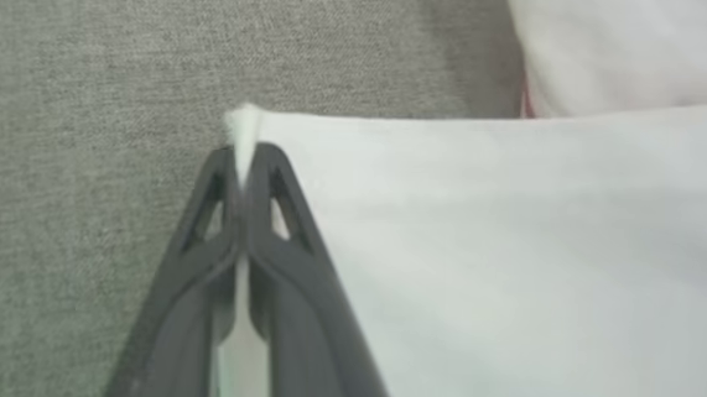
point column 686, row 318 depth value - 149 millimetres
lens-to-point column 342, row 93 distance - 161 millimetres
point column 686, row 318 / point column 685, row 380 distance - 13 millimetres
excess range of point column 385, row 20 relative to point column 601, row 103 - 24 millimetres
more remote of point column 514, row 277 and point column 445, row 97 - point column 445, row 97
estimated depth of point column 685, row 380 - 145 millimetres
